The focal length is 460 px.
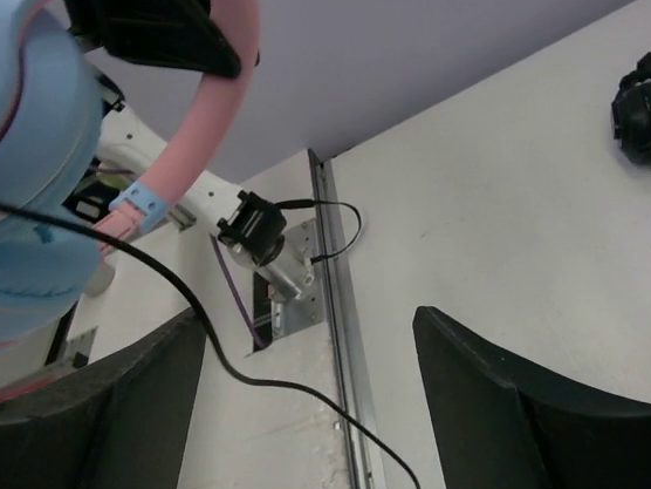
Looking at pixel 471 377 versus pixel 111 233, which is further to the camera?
pixel 111 233

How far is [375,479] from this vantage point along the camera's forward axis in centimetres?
48.2

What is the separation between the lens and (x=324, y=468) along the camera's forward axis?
20.03 inches

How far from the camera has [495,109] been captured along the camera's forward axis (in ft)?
2.31

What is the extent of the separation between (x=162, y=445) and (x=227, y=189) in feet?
1.65

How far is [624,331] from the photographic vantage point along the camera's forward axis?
0.45 meters

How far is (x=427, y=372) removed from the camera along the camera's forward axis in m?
0.12

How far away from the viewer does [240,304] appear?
0.71 metres

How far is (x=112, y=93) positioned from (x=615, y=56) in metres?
0.67

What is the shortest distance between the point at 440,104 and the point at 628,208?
36.1 cm

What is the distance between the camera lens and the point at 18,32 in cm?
11.2

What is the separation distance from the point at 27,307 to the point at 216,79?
0.545 ft

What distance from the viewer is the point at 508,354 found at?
0.10 meters

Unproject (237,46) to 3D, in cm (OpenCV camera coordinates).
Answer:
(-4.8, -10.8, 24.8)

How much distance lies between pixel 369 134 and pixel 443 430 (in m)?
0.81

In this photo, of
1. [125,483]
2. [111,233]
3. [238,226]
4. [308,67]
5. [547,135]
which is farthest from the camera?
[308,67]

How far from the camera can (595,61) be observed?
65.9 cm

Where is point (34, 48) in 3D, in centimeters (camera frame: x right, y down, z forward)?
(-7.7, -5.1, 11.7)

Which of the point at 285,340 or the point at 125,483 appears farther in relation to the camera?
the point at 285,340

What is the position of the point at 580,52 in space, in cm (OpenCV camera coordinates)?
(38.0, -28.7, 68.5)

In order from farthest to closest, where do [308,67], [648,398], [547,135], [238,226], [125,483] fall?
1. [308,67]
2. [547,135]
3. [238,226]
4. [648,398]
5. [125,483]

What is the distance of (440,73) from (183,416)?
798mm

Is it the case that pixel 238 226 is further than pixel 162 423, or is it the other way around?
pixel 238 226
